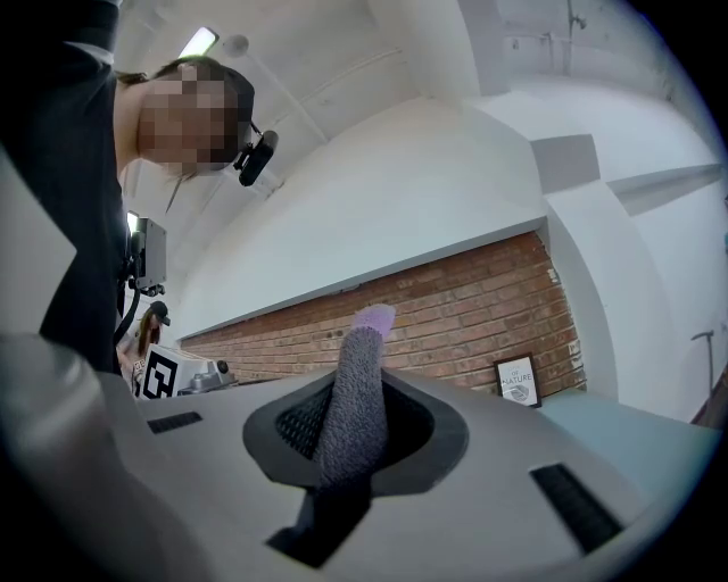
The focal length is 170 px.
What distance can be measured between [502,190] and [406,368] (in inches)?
35.27

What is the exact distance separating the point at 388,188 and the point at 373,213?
181 millimetres

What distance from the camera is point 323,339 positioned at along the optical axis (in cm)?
94.7

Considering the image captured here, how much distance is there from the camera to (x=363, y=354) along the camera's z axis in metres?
0.089

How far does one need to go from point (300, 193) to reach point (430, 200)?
110.7 centimetres

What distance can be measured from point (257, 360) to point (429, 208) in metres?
1.546

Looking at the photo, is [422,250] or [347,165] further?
[347,165]

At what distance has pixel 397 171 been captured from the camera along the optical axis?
89.1 centimetres

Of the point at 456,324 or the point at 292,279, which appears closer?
the point at 456,324

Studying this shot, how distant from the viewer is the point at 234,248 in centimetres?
174.6

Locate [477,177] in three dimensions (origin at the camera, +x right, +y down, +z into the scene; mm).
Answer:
(557, -501, 641)

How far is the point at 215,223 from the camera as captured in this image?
7.379ft

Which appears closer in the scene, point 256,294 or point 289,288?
point 289,288

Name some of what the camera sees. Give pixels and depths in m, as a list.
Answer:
- cloth (361, 354): 0.089 m

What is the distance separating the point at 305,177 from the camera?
1420 mm

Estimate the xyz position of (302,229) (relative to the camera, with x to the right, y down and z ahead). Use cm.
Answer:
(-39.9, -38.6, 114.5)

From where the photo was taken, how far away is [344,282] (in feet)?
2.792

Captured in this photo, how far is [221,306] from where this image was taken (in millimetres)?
1499
